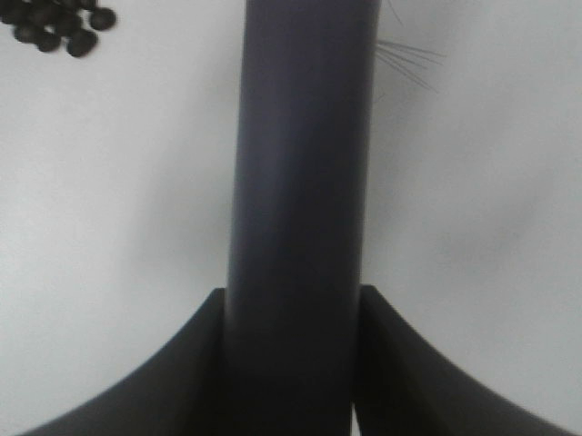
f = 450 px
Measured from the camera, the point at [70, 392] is 20.3 centimetres away.
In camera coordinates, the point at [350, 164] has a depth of 9.0 centimetres.
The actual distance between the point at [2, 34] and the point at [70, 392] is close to 14.9 centimetres.
